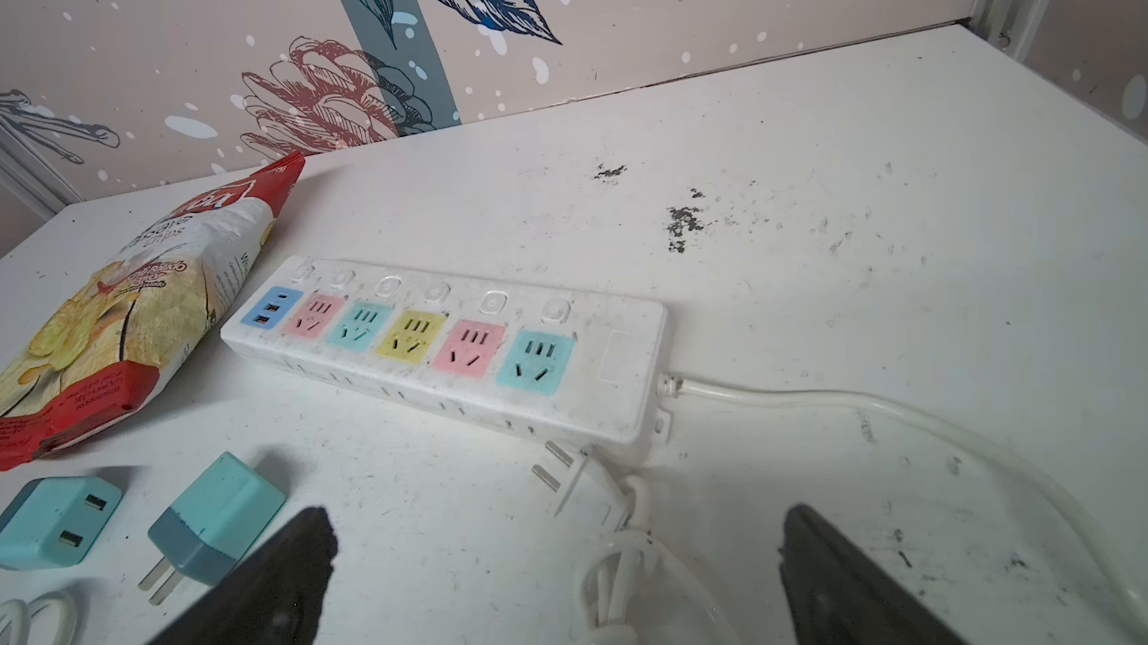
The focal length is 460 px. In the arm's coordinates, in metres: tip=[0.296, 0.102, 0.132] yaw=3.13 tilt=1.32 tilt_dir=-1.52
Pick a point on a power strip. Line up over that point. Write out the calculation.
Power strip: at (619, 354)
Spot straight below the gripper: (619, 641)
Gap right in the image ≈ 0.014 m
Gap up in the image ≈ 0.106 m
Image right, in the arm's axes = (cos(yaw), sin(yaw)) = (cos(3.13), sin(3.13)) = (-1.000, 0.012)
Image up, in the arm's axes = (-sin(yaw), cos(yaw)) = (-0.012, -1.000)
Move = gap right * image right + gap up * image up = 0.014 * (-1.000, 0.012) + 0.106 * (-0.012, -1.000) = (-0.015, -0.106) m
Goal = tip + move = (0.296, 0.102) + (-0.015, -0.106) = (0.281, -0.004) m
Length of the move = sqrt((-0.015)^2 + (-0.106)^2) = 0.107 m
Lined up already (within 0.02 m)? 0.107 >= 0.02, so no
